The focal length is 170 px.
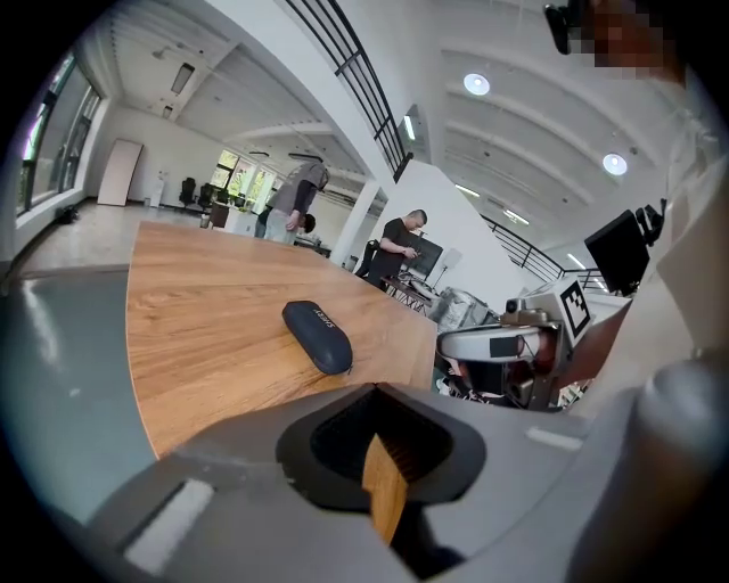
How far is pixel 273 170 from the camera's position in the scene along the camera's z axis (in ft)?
13.846

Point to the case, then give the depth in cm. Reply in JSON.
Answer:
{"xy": [318, 336], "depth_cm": 24.7}

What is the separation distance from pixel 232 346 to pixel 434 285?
3948 millimetres

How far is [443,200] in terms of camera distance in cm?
361.3

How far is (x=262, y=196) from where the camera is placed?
14.185ft

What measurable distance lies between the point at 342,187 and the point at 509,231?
16.942 feet

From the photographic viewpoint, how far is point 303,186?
1.207 metres

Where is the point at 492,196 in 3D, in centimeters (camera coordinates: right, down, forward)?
(391.5, -317.2, 430.5)

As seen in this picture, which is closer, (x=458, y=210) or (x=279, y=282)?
(x=279, y=282)

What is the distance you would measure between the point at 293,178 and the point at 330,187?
3.858 m

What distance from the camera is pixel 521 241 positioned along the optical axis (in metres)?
4.176

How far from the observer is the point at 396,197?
3.876 m

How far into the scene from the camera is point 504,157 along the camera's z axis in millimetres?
3338

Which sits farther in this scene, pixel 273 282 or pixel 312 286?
pixel 312 286

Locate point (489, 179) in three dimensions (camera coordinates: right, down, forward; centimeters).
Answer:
(381.7, -372.3, 417.7)

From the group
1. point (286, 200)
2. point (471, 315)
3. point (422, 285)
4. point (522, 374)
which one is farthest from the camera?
point (471, 315)

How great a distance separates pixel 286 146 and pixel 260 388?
5.042 m

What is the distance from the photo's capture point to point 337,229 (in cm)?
451.1
